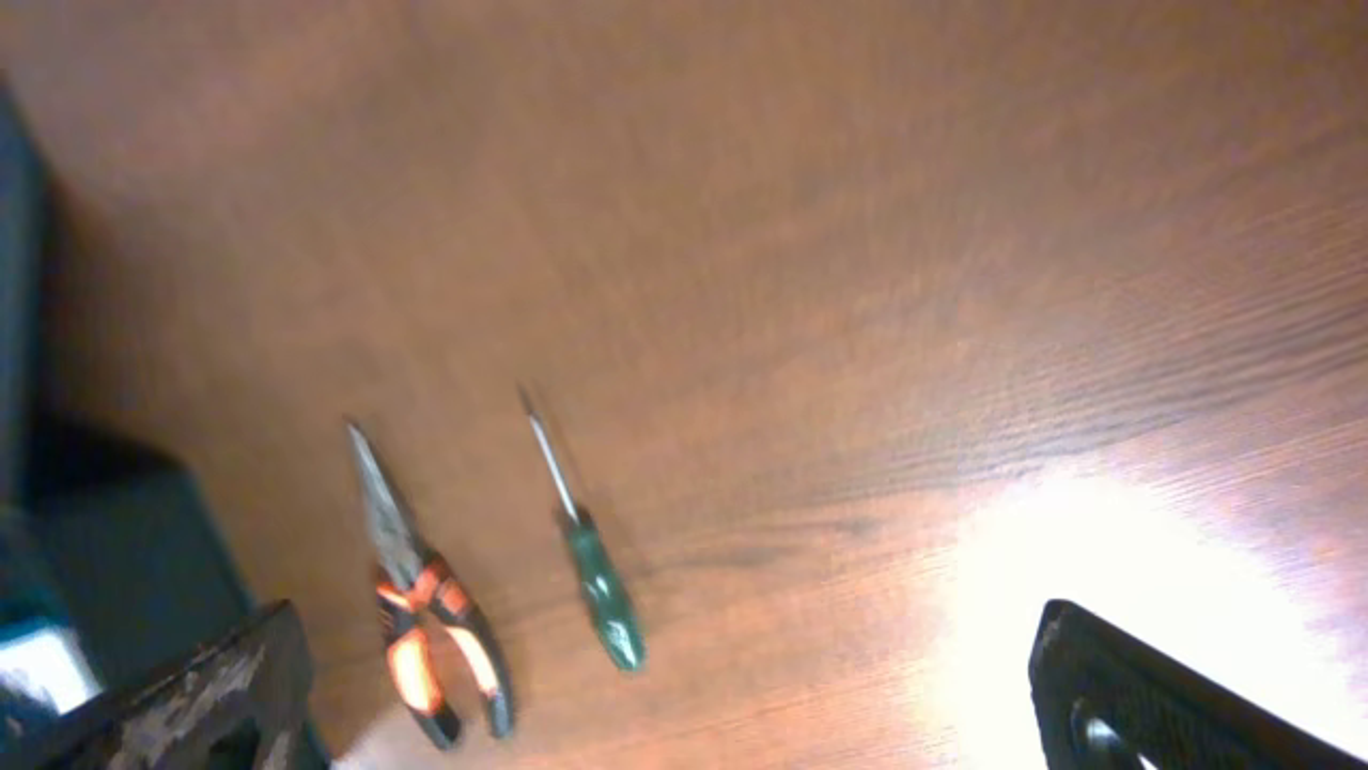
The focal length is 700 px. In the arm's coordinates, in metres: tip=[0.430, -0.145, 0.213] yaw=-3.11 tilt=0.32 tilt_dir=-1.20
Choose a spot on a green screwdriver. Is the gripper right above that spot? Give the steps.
Green screwdriver: pixel (601, 584)
Going straight down, the gripper lands at: (734, 398)
Error right in the image ≈ -0.061 m
Error up in the image ≈ -0.089 m
Image right, in the arm's axes = (cos(yaw), sin(yaw)) = (cos(-3.11), sin(-3.11)) = (-1.000, -0.032)
Image up, in the arm's axes = (-sin(yaw), cos(yaw)) = (0.032, -1.000)
Move = error right × image right + error up × image up = -0.061 × (-1.000, -0.032) + (-0.089) × (0.032, -1.000) = (0.058, 0.091) m
New position = tip + move = (0.430, -0.145) + (0.058, 0.091) = (0.488, -0.054) m
Distance to move = √(0.058² + 0.091²) = 0.108 m
Lined up (within 0.02 m)? 0.108 ≥ 0.02, so no
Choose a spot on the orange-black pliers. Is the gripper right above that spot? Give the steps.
Orange-black pliers: pixel (415, 580)
Going straight down, the gripper lands at: (734, 398)
Error right in the image ≈ -0.155 m
Error up in the image ≈ -0.094 m
Image right, in the arm's axes = (cos(yaw), sin(yaw)) = (cos(-3.11), sin(-3.11)) = (-1.000, -0.032)
Image up, in the arm's axes = (-sin(yaw), cos(yaw)) = (0.032, -1.000)
Move = error right × image right + error up × image up = -0.155 × (-1.000, -0.032) + (-0.094) × (0.032, -1.000) = (0.152, 0.099) m
New position = tip + move = (0.430, -0.145) + (0.152, 0.099) = (0.582, -0.046) m
Distance to move = √(0.152² + 0.099²) = 0.181 m
Lined up (within 0.02 m)? 0.181 ≥ 0.02, so no
